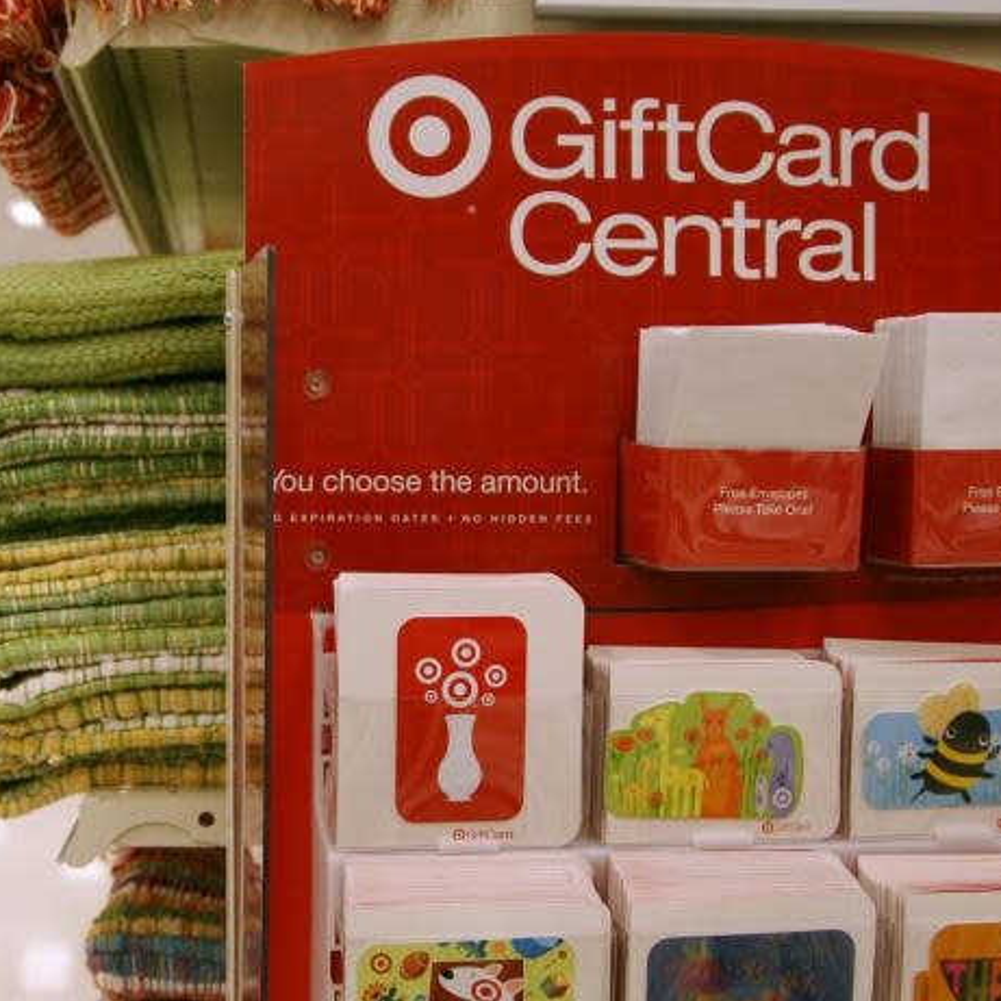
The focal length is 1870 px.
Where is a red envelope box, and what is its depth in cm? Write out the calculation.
Location: (741, 509)
Endpoints: (622, 504), (860, 513)
Size in the image = √((860 - 622)² + (513 - 504)²) = 238 px
Physical size ≈ 10.8 cm
Depth = focal length × physical size / size in the image = 1870 × 10.8 / 238 = 84.9 cm
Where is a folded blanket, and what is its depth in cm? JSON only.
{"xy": [85, 296], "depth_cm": 100.4}
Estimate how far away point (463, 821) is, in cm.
83.7
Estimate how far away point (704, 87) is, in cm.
89.0
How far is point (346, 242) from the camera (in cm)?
88.2
